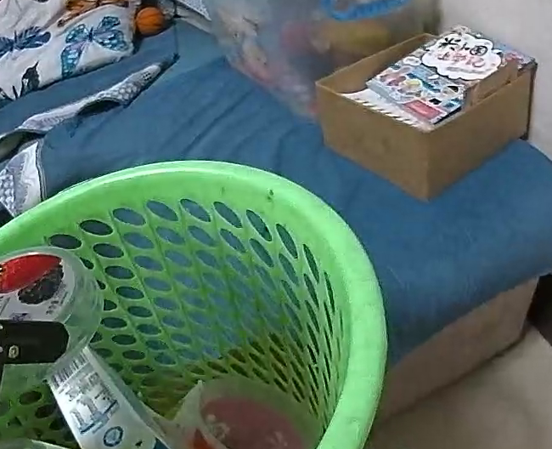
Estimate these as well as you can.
Of the point at (8,344) and the point at (233,370), the camera is farther from the point at (233,370).
Taking depth into account, the point at (7,37) and the point at (447,99) are 125.8 cm apart.
Of the point at (41,292) and the point at (433,110), the more remote from the camera is the point at (433,110).
Measured from the camera, the point at (447,99) is 69.0 cm away.
The depth at the point at (7,37) is 133.8 cm.
